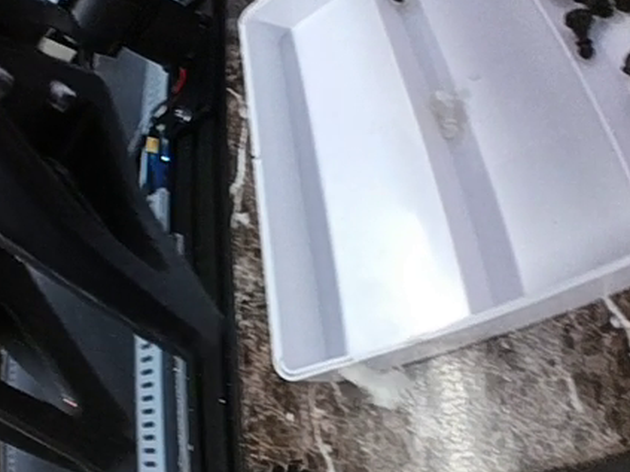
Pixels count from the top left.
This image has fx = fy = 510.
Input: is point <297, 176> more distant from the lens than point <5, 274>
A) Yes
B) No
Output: A
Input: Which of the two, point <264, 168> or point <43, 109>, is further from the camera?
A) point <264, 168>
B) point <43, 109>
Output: A
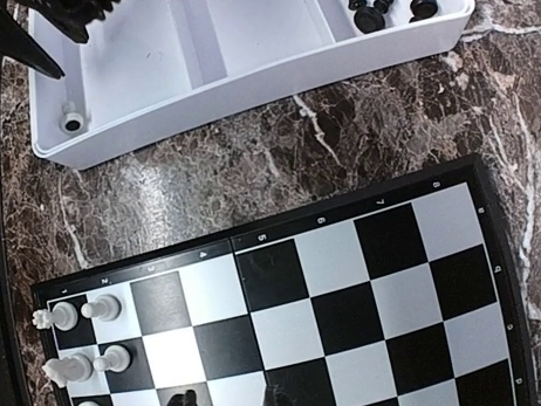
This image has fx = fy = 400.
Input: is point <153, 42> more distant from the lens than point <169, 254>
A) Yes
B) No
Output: A
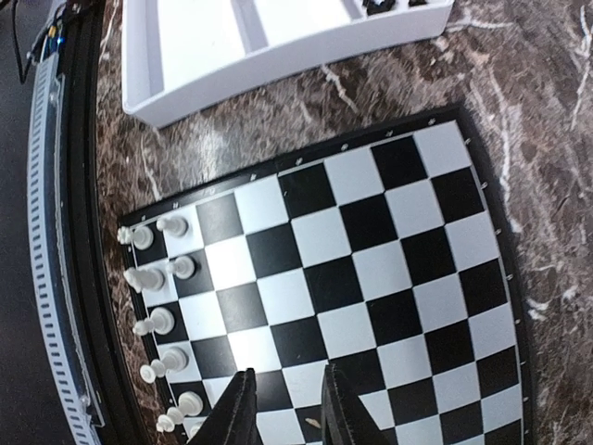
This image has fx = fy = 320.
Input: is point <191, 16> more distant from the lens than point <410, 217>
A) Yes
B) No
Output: A
